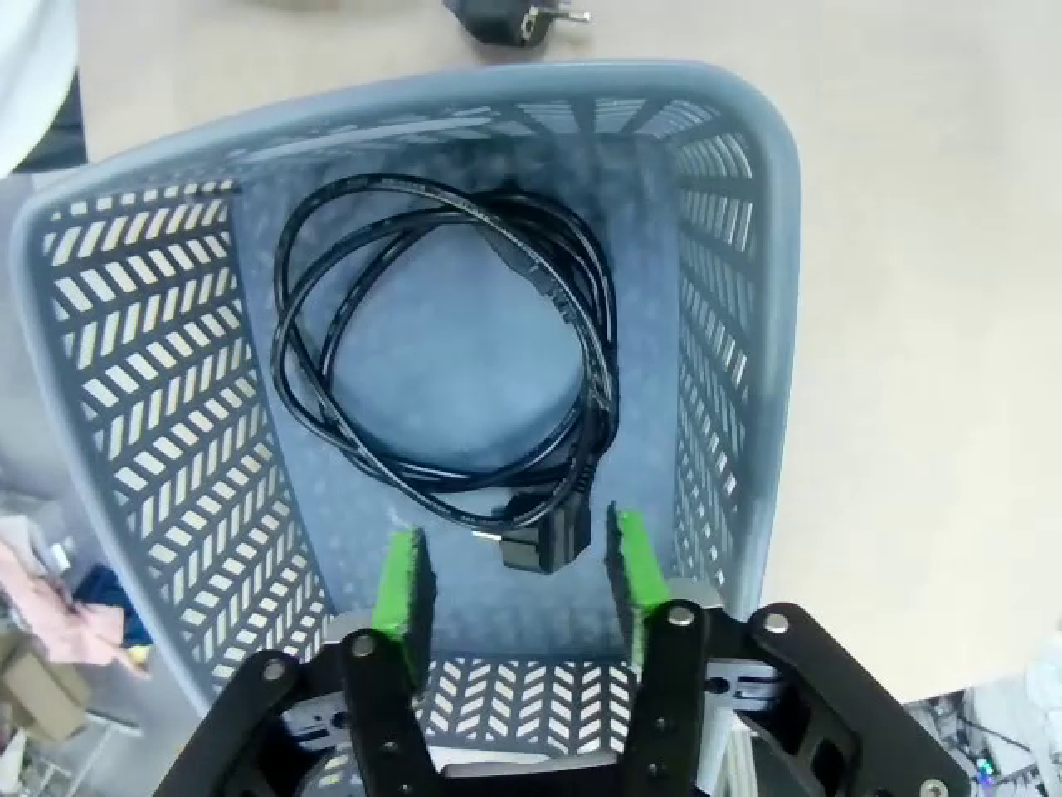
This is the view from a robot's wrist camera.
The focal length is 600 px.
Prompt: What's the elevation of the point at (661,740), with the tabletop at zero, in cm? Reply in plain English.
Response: It's 19.8 centimeters up.

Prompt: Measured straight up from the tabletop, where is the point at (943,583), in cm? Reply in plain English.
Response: Its height is 0.0 centimeters.

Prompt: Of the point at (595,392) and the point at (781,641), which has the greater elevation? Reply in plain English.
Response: It's the point at (781,641).

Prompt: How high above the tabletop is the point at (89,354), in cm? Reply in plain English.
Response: Its height is 10.6 centimeters.

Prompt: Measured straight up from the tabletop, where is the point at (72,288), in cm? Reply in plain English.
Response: It's 10.6 centimeters up.

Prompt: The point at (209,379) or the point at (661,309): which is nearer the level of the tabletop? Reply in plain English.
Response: It's the point at (661,309).

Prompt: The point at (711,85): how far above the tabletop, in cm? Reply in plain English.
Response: It's 12.7 centimeters up.

